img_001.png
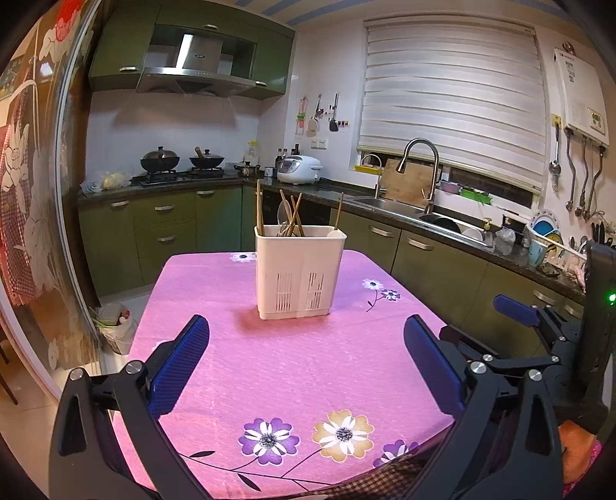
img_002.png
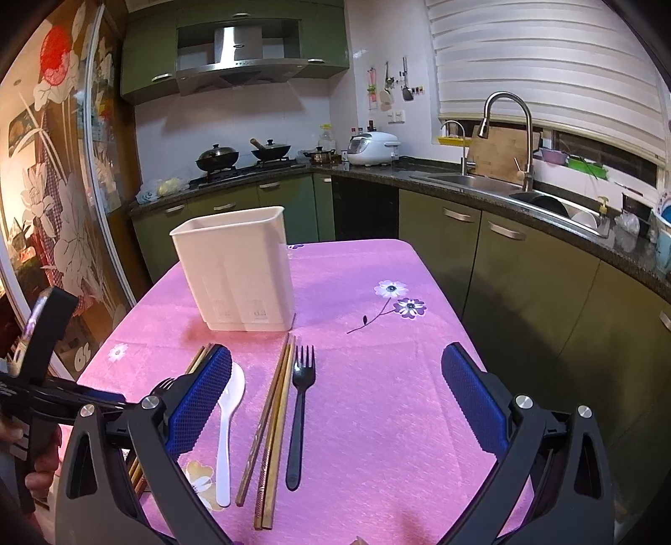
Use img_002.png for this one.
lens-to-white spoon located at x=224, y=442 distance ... 0.200m
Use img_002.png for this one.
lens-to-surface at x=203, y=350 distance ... 0.316m
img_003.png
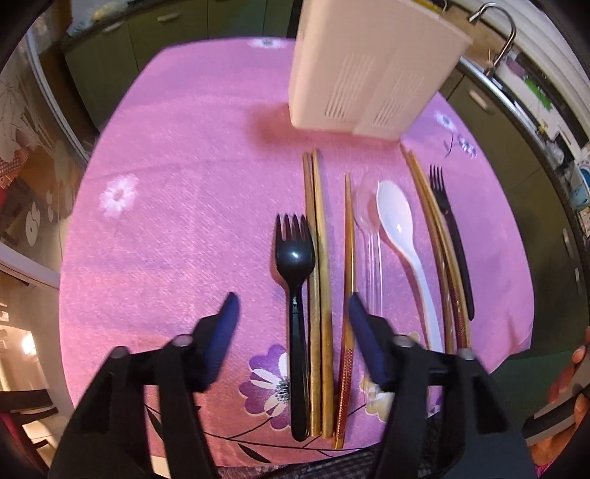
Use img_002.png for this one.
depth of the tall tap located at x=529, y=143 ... 0.729m
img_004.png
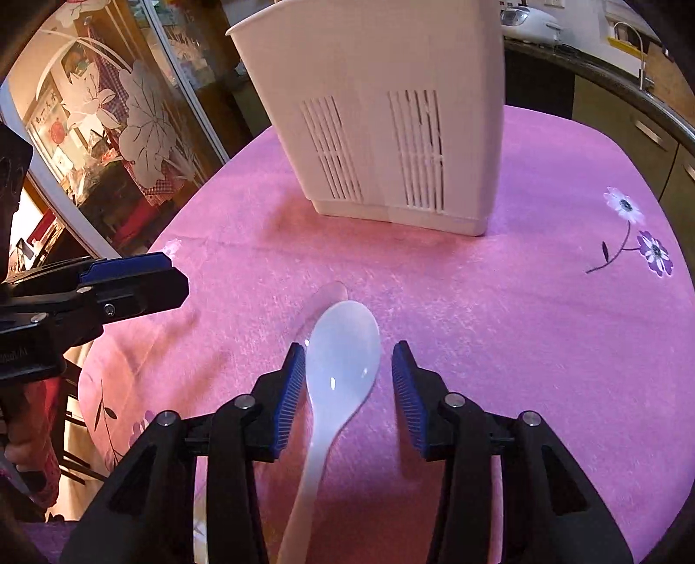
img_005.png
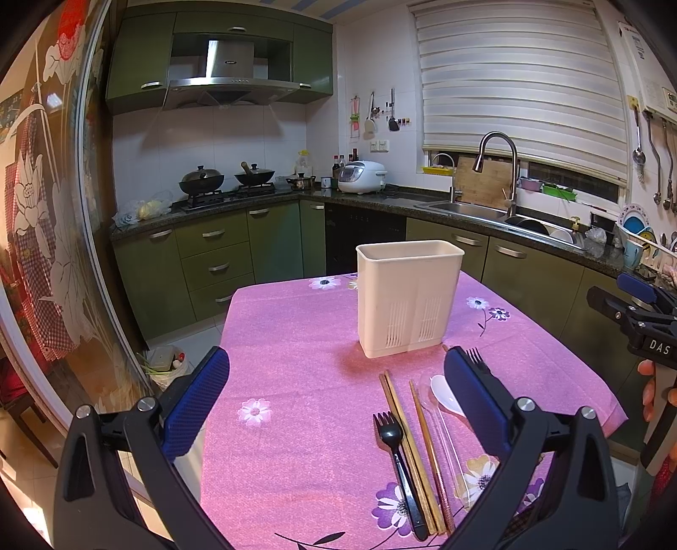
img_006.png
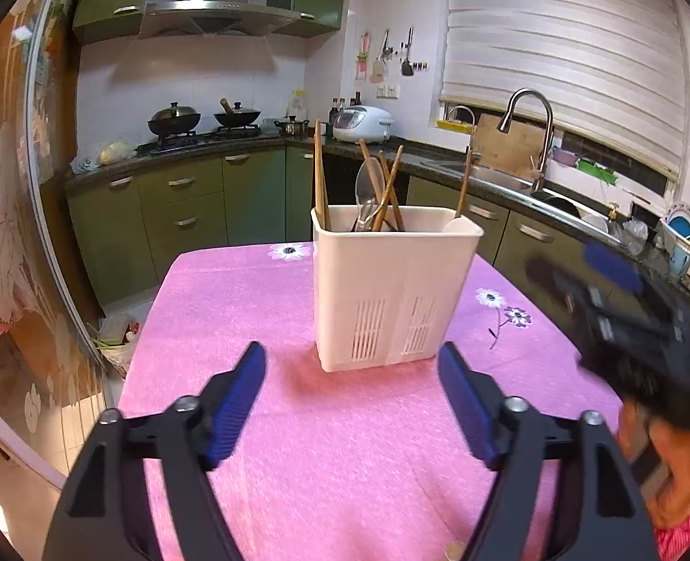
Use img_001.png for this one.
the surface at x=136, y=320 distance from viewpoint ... 1.221m
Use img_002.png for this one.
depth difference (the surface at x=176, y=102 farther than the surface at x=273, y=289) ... 1.125m
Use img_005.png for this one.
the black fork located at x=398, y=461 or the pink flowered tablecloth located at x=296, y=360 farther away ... The pink flowered tablecloth
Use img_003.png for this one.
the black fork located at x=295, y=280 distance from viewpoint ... 0.152m
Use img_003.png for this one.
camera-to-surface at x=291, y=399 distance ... 0.124m
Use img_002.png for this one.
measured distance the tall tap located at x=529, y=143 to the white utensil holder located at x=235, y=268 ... 1.158m
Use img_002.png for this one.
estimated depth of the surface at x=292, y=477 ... 0.172m
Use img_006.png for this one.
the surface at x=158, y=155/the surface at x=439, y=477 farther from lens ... The surface at x=158, y=155
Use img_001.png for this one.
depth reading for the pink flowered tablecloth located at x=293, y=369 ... 0.313m
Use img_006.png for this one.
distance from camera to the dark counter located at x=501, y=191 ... 0.793m
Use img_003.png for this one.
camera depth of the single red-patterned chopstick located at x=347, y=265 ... 0.170m
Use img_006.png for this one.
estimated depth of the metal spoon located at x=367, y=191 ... 0.238m
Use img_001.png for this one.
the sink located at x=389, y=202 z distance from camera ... 1.393m
